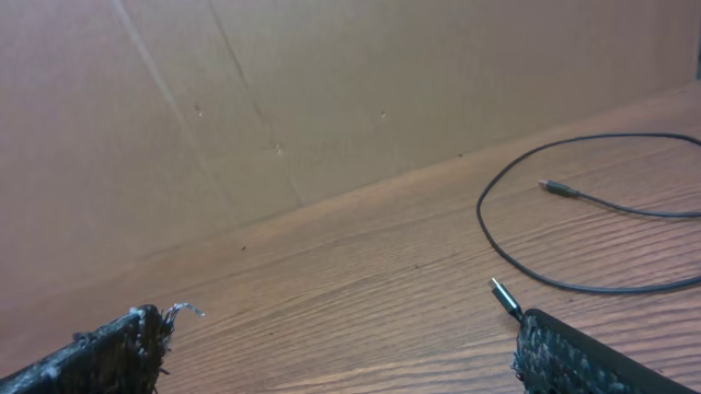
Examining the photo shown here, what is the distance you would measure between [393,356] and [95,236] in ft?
2.297

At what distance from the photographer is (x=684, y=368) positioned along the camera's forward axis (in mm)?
222

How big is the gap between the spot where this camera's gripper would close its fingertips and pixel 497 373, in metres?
0.222

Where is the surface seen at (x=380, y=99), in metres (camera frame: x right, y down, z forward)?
(0.054, -0.157, 0.581)

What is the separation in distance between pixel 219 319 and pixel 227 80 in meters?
0.371

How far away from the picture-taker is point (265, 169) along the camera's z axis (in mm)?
644

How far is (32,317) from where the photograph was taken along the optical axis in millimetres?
671

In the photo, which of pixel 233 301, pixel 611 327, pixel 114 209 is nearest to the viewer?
pixel 611 327

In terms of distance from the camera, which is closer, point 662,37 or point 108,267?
point 662,37

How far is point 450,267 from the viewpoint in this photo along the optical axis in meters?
0.377

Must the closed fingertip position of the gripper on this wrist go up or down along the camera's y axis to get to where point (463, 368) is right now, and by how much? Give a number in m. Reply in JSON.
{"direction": "down", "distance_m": 0.099}

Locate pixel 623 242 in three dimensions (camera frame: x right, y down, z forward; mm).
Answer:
(254, 43, 323)

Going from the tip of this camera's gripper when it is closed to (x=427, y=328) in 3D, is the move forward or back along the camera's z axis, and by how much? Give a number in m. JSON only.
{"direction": "forward", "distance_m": 0.224}

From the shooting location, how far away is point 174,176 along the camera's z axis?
2.161 ft

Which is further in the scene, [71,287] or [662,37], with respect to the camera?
[71,287]

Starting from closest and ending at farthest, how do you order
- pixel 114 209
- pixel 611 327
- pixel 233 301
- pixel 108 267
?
pixel 611 327 < pixel 233 301 < pixel 114 209 < pixel 108 267

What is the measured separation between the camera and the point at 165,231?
71.0 centimetres

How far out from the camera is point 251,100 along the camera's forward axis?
0.592 metres

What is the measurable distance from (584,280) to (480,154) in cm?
31.7

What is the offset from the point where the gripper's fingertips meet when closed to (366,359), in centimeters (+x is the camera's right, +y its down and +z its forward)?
(1.7, 11.1, 21.9)

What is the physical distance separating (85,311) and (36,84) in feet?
1.300

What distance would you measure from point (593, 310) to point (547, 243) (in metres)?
0.091

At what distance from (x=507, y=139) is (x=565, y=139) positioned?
0.090 metres

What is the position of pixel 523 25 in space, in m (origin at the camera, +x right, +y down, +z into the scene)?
(0.262, -0.253, 0.525)

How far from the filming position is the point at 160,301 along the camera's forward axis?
0.543 metres

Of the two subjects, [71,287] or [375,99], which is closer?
[375,99]

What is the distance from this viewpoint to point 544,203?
414mm
